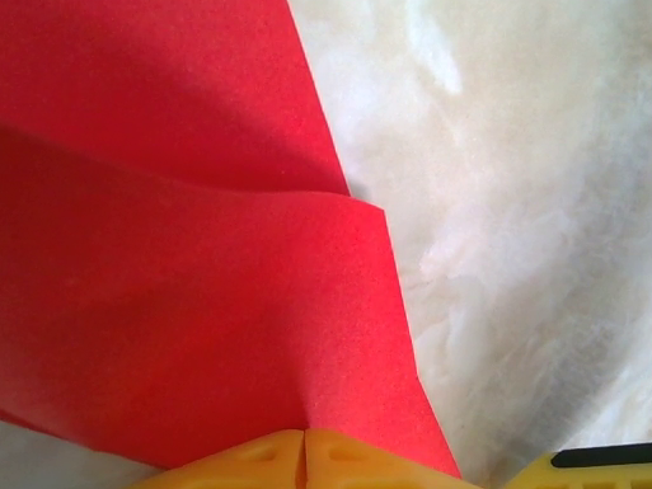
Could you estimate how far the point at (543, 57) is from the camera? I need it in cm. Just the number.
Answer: 10.8
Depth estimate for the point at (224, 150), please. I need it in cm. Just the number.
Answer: 6.6
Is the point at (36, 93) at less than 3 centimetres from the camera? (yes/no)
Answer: No
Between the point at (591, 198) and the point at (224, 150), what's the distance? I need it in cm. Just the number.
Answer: 11.3
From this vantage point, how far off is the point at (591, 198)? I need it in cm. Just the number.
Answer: 14.0
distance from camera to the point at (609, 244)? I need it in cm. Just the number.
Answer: 15.5
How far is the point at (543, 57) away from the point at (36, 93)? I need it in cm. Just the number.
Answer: 9.7
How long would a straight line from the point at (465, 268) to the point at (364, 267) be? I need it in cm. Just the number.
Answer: 3.4
